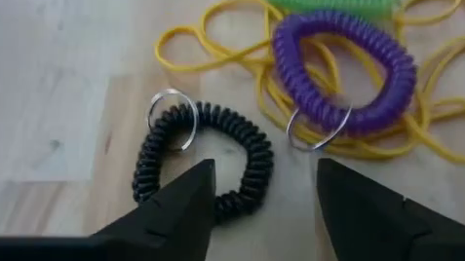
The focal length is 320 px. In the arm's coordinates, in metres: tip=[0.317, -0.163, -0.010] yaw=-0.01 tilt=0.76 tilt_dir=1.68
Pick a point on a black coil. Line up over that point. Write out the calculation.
Black coil: pixel (238, 204)
Going straight down, the gripper lands at: (268, 170)
Gap right in the image ≈ -0.010 m
Gap up in the image ≈ -0.011 m
Image right, in the arm's axes = (cos(yaw), sin(yaw)) = (cos(-0.01), sin(-0.01)) = (1.000, -0.010)
Image up, in the arm's axes = (-sin(yaw), cos(yaw)) = (0.010, 1.000)
Move = gap right × image right + gap up × image up = -0.010 × (1.000, -0.010) + (-0.011) × (0.010, 1.000) = (-0.010, -0.011) m
New position = tip + move = (0.317, -0.163) + (-0.010, -0.011) = (0.307, -0.174) m
Distance to move = √((-0.010)² + (-0.011)²) = 0.015 m
Lined up to begin with (within 0.02 m)? 0.015 < 0.02, so yes
